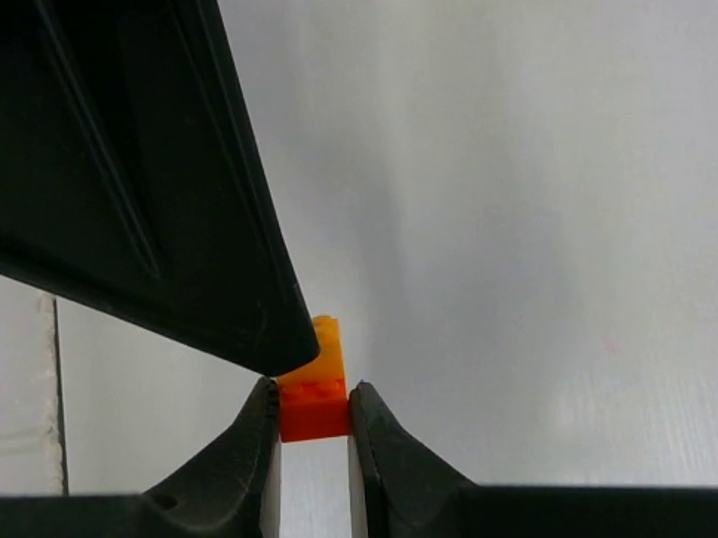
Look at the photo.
What's the depth to point x=42, y=71 in cm?
9.1 centimeters

Which one is deeper in the image, point x=181, y=317 or point x=343, y=27?
point x=343, y=27

Depth of point x=257, y=295 from the viewer in cm?
11.3 centimeters

How far is point x=230, y=291 from me, looking through this camera in cm?
11.1 centimeters

how far apart point x=221, y=319 and point x=257, y=295
Give it in cm.
0.8 centimeters

I'd like the distance from the camera to point x=242, y=356. Give it in cm.
11.5 centimeters

At what distance from the camera does point x=221, y=319 appear in cm?
11.1 centimeters

How much is the distance from point x=230, y=291 to point x=181, y=317 in cm?
1.1 centimeters

